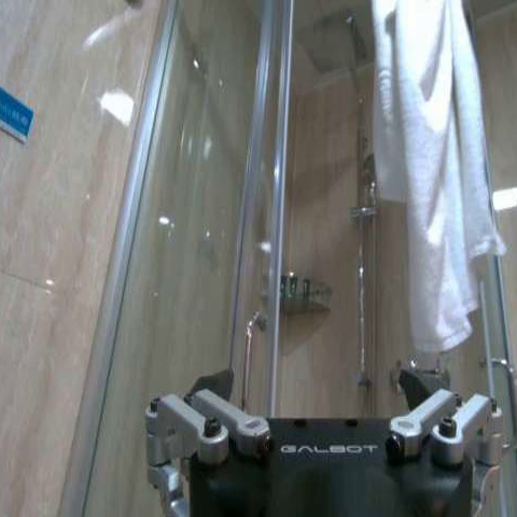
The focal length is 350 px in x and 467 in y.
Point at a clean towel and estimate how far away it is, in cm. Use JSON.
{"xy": [429, 134], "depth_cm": 65.4}
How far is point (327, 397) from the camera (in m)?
1.449
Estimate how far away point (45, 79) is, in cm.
78.5
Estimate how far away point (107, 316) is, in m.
0.837
